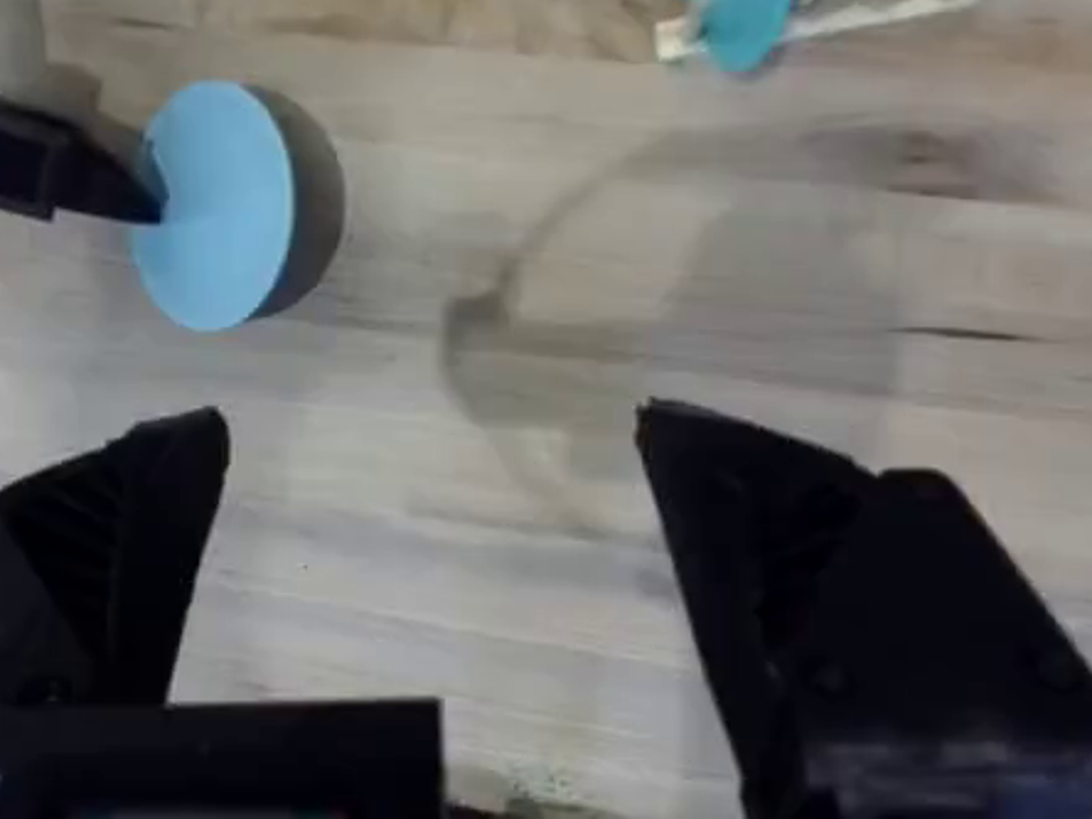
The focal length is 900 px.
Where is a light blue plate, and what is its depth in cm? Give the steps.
Pixel: (210, 257)
Edges: (203, 331), (229, 84)
Size in pixels = √((229 − 203)² + (331 − 84)²) = 248 px
Real size ≈ 11.2 cm
Distance from the camera = focal length × real size ÷ size in pixels = 900 × 11.2 ÷ 248 = 40.6 cm
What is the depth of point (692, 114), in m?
0.40
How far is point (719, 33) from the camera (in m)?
0.36
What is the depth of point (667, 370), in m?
0.42
